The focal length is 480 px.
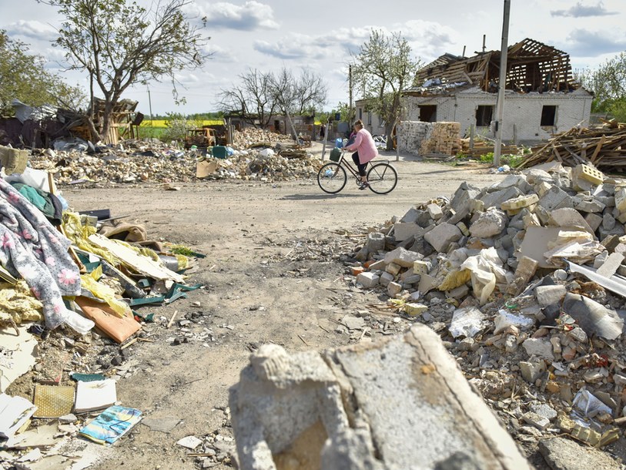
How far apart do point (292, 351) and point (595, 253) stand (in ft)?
9.99

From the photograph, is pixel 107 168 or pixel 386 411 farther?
pixel 107 168

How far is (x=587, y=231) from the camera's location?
515 cm

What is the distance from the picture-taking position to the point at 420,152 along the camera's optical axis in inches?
853

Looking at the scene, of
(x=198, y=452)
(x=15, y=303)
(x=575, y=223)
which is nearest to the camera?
(x=198, y=452)

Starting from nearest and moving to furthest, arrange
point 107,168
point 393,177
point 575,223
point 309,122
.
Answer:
point 575,223, point 393,177, point 107,168, point 309,122

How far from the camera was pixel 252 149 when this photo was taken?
18.7 meters

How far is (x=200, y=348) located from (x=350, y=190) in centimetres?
802

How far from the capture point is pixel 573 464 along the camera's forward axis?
2.82 meters

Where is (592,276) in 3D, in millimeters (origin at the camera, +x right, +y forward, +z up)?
(2432, 4067, -365)

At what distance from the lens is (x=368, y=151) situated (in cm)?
1072

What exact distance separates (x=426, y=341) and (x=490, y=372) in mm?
2090

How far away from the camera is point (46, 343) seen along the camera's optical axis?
4.00m

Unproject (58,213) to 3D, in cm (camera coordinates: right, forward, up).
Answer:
(-266, 505, 23)

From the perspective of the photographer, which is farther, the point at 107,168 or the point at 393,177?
the point at 107,168

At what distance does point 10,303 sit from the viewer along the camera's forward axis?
12.9 ft

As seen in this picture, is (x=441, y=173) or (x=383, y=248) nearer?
(x=383, y=248)

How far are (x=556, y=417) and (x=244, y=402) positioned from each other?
2570 millimetres

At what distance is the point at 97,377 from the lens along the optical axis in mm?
3818

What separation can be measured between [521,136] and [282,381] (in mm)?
29658

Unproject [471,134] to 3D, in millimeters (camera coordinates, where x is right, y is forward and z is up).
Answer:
(6869, 20383, 4348)

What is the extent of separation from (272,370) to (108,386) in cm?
252

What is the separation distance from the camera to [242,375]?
177cm
